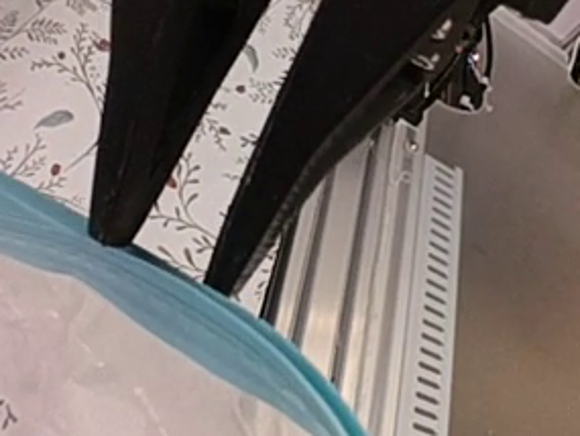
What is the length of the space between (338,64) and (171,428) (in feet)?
0.874

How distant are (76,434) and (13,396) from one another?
35 millimetres

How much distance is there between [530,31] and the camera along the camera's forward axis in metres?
0.769

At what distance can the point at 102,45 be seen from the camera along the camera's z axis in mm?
442

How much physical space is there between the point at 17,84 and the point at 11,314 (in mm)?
147

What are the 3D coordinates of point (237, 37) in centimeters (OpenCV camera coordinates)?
(-1.2, -4.0, 15.3)

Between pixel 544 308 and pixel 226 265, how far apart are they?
456 millimetres

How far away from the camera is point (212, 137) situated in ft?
1.468

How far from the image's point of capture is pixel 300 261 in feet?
1.411

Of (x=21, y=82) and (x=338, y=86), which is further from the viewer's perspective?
(x=21, y=82)

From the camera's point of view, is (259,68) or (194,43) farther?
(259,68)

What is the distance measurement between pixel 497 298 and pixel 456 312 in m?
0.048

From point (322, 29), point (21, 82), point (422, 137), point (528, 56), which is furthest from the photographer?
point (528, 56)

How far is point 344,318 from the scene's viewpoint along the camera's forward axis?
0.424m

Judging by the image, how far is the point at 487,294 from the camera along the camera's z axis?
0.497 meters

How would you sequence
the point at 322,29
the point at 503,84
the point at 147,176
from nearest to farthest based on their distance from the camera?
the point at 322,29 → the point at 147,176 → the point at 503,84

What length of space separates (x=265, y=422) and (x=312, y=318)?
0.080 m

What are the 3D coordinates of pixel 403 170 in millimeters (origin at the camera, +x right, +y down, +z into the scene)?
(86, -36, 521)

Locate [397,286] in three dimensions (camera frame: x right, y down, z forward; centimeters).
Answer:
(7.2, 4.6, 45.8)

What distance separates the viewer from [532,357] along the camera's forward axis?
0.486m

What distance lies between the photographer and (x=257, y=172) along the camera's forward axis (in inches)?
4.63

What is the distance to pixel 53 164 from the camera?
0.380 metres
